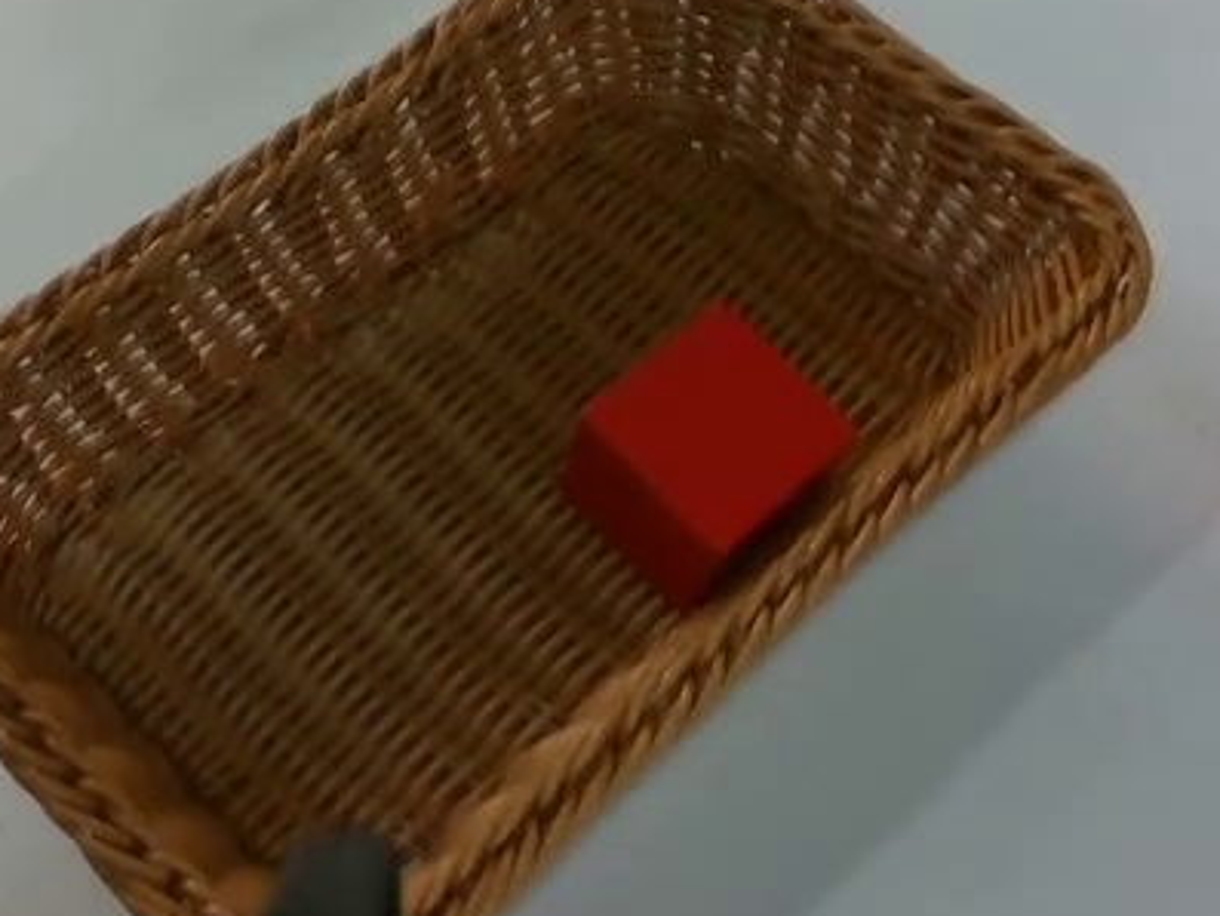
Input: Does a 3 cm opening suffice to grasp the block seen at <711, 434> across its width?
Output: No
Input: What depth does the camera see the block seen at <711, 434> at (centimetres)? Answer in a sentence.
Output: Seen from the camera, the block seen at <711, 434> lies at a depth of 43.9 cm.
